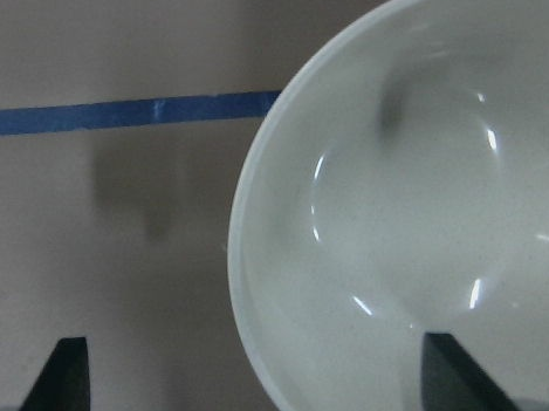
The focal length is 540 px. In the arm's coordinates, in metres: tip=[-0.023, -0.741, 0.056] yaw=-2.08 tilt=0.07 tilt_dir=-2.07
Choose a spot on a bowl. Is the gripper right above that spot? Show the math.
Bowl: pixel (407, 205)
Where the gripper would land: (231, 278)
Error right in the picture ≈ 0.068 m
Error up in the picture ≈ 0.029 m
Picture right, in the arm's axes = (cos(yaw), sin(yaw)) = (cos(-2.08), sin(-2.08)) = (-0.487, -0.873)
Picture up, in the arm's axes = (-sin(yaw), cos(yaw)) = (0.873, -0.487)
Move = error right * picture right + error up * picture up = 0.068 * (-0.487, -0.873) + 0.029 * (0.873, -0.487) = (-0.008, -0.073) m
New position = tip + move = (-0.023, -0.741) + (-0.008, -0.073) = (-0.031, -0.814) m
Length of the move = sqrt((-0.008)^2 + (-0.073)^2) = 0.073 m
Lined up (within 0.02 m)? 0.073 >= 0.02, so no
